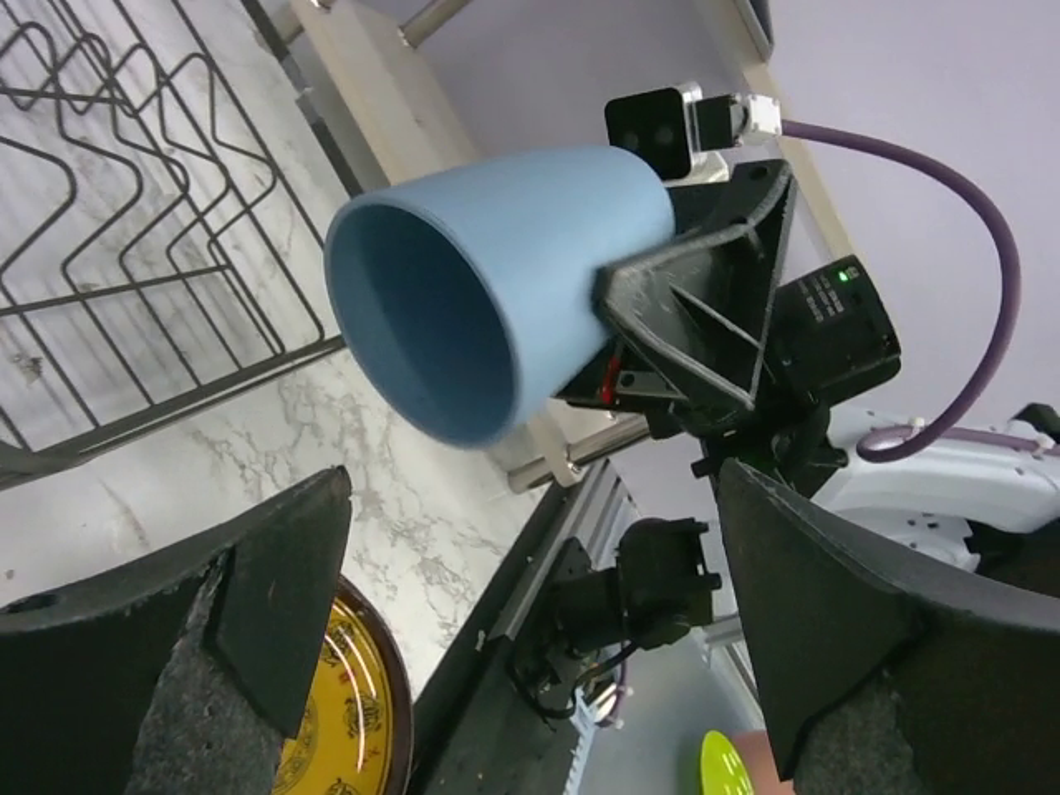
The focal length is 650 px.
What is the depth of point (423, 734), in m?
0.401
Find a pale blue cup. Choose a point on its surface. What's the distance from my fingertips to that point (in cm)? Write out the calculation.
Where the fingertips would meet: at (532, 481), depth ≈ 14.9 cm
Pale blue cup: at (428, 307), depth ≈ 21.1 cm
Ahead = object depth − fingertip depth = 21.1 − 14.9 = 6.2 cm
Right of the fingertips ≈ -3.4 cm
Down from the fingertips ≈ -4.9 cm
Straight-line distance = √(ahead² + right² + down²) = √(6.2² + (-3.4)² + (-4.9)²) = 8.6 cm
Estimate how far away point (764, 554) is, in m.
0.117
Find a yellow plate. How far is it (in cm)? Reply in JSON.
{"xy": [351, 749], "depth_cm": 32.5}
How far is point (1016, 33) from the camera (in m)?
0.637
